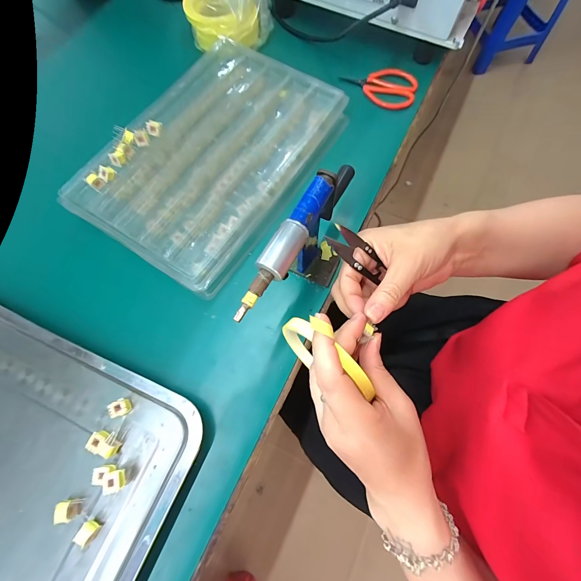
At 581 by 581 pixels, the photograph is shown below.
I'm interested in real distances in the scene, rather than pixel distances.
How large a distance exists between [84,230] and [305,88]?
0.339 meters

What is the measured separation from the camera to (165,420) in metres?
0.290

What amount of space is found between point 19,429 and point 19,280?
153mm

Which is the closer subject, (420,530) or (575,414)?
(575,414)

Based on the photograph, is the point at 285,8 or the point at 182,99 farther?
the point at 285,8

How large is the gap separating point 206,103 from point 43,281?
0.308 meters

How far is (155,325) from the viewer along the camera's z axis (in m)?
0.345

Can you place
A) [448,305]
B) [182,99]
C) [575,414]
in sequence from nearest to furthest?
[575,414] < [182,99] < [448,305]

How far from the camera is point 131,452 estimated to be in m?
0.282

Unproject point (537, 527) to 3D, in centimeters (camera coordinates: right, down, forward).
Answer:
(14.3, 13.7, 16.7)

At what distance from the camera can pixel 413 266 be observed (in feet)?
0.758

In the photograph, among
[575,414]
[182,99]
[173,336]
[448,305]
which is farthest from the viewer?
[448,305]

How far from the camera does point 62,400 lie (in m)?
0.300

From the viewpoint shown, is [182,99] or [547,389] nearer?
[547,389]

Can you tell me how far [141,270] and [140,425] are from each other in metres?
0.175

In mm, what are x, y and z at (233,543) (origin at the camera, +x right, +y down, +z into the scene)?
(-161, 711, 809)

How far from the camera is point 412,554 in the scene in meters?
0.202

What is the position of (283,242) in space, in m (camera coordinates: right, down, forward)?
(-0.005, -0.037, 0.221)

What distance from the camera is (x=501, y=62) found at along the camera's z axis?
134.8 cm

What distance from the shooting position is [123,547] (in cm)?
25.5

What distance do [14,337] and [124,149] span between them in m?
0.247

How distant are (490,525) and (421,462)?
5.8 centimetres

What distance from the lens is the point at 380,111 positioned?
16.88 inches
